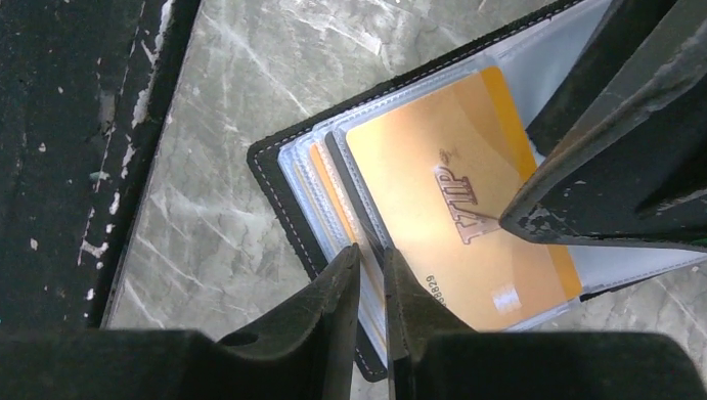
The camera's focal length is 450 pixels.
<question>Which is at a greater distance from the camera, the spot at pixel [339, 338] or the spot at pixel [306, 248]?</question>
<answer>the spot at pixel [306, 248]</answer>
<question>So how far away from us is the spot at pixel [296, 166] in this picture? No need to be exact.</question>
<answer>162 mm</answer>
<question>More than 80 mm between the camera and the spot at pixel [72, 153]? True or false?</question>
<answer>true</answer>
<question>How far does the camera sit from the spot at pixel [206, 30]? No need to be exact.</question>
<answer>162 mm</answer>
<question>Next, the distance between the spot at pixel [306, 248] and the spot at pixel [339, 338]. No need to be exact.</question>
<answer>85 mm</answer>
